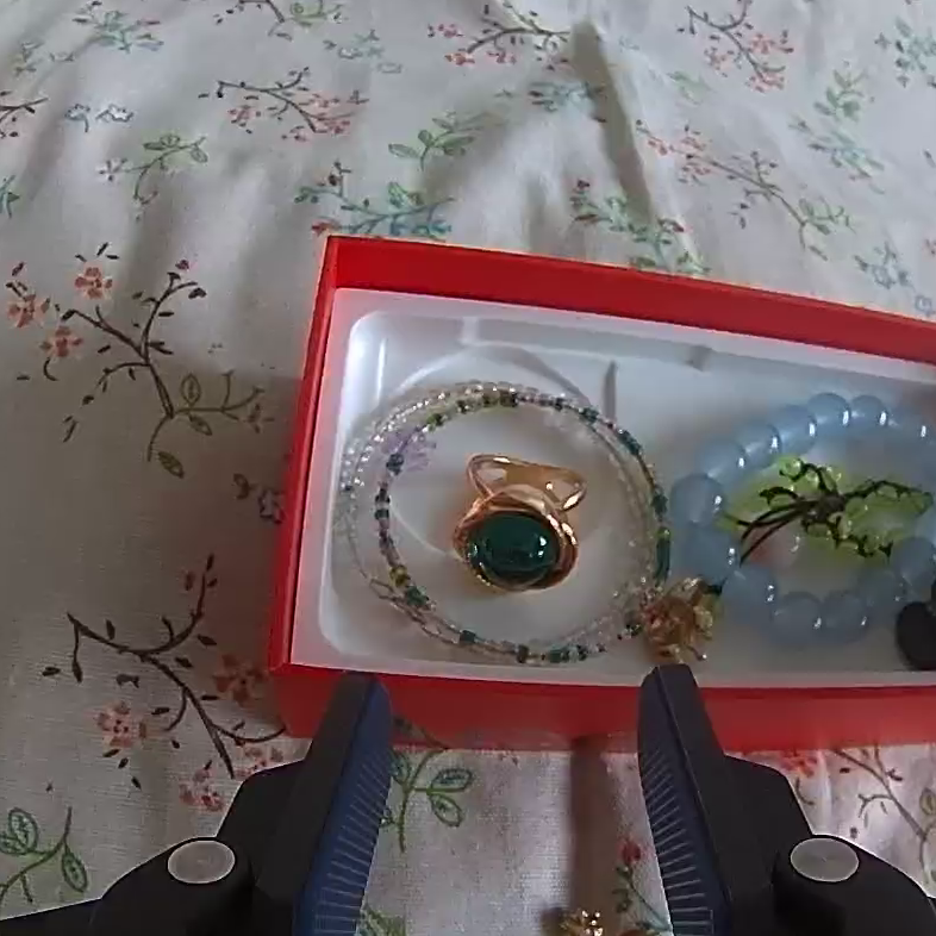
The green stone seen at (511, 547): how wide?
1.7 centimeters
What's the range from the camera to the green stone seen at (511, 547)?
16.1 centimeters
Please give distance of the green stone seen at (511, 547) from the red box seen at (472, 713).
3.2 centimeters
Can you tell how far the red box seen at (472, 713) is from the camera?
15.5 centimeters
